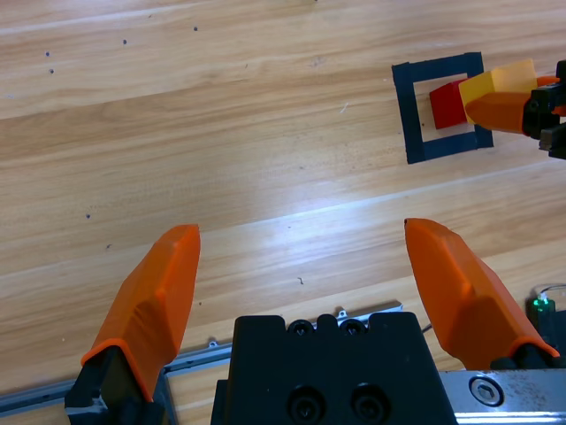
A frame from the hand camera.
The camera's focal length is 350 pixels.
**Work out how far pixel [76, 284] is from pixel [44, 313]. (in cm) Roughly is fine. Spell it out.**
four centimetres

**Camera distance of pixel [76, 284]? (in cm) Roughly is fine. Spell it out.**
thirty-three centimetres

**What's the distance to pixel [103, 245] from the camera position? (in cm) Roughly is fine. Spell it out.**
thirty-three centimetres

**Estimate the real-world distance between pixel [91, 186] and pixel [103, 245]. (in cm) Roughly is fine. Spell it out.**
six centimetres

**How far does the camera sit from pixel [300, 193]? (in cm) Roughly is fine. Spell it out.**
thirty-five centimetres

**depth from camera for pixel [498, 154]
(in cm) Roughly is fine. Spell it out.**
thirty-eight centimetres

**Checking: how far is pixel [474, 106] from my camera right now? (in cm) Roughly is fine. Spell it out.**
thirty centimetres

**Guess how far pixel [44, 313] is from the lens. (in cm) Roughly is fine. Spell it out.**
thirty-three centimetres

